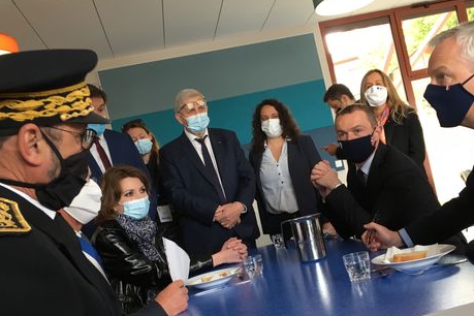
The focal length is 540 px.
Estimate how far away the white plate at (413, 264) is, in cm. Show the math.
Opposite edges: (372, 258), (454, 250)
Real size ≈ 22.3 cm
Apparent size = √((454 - 372)² + (258 - 250)²) = 82 px
Depth = focal length · real size / apparent size = 540 · 22.3 / 82 = 146.9 cm
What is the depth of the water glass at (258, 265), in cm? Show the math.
Opposite edges: (256, 254), (259, 274)
Real size ≈ 7.7 cm
Apparent size = √((259 - 256)² + (274 - 254)²) = 20 px
Depth = focal length · real size / apparent size = 540 · 7.7 / 20 = 207.9 cm
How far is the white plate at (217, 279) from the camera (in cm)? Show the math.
Opposite edges: (186, 286), (241, 271)
Real size ≈ 20.7 cm
Apparent size = √((241 - 186)² + (286 - 271)²) = 57 px
Depth = focal length · real size / apparent size = 540 · 20.7 / 57 = 196.1 cm
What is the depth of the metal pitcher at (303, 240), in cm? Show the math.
Opposite edges: (301, 216), (310, 262)
Real size ≈ 17.3 cm
Apparent size = √((310 - 301)² + (262 - 216)²) = 47 px
Depth = focal length · real size / apparent size = 540 · 17.3 / 47 = 198.8 cm
